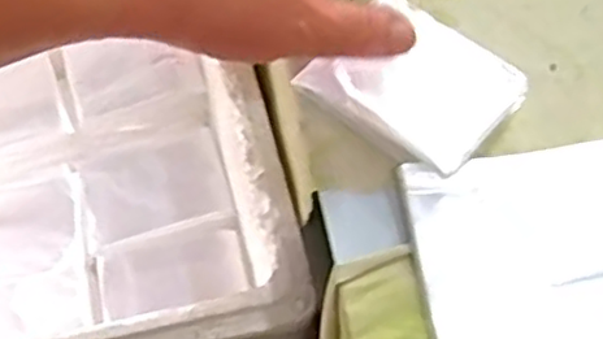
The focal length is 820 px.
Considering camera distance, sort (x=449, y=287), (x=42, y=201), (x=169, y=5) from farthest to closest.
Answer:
(x=42, y=201)
(x=449, y=287)
(x=169, y=5)

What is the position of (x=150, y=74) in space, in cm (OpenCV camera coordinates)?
(-9.8, -6.2, 53.2)

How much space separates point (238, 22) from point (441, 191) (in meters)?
0.115

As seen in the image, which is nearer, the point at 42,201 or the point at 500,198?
the point at 500,198

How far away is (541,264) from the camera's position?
34.9 cm

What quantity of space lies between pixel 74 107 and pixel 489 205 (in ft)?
0.937

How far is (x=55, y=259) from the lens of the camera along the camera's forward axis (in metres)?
0.481

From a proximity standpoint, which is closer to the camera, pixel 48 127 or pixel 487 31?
pixel 487 31

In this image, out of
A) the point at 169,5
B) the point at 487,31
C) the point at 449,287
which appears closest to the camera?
the point at 169,5

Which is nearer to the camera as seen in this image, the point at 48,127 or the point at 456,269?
the point at 456,269

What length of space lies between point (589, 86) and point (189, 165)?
24.2 cm

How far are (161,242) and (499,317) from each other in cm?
22.0

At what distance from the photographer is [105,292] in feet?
1.544

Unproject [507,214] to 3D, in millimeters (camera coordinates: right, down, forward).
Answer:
(89, 20, 354)

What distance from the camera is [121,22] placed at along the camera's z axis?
0.977 ft

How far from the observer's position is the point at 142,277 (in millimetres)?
470

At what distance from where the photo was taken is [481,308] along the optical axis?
341mm

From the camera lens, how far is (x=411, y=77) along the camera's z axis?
0.381 meters

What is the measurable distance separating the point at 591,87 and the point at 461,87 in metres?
0.070

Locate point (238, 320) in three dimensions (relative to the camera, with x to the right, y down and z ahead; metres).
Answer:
(-0.030, 0.073, 0.391)

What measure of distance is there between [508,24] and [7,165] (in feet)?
1.043

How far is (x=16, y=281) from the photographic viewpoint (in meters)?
0.474

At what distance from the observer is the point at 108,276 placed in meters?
0.478
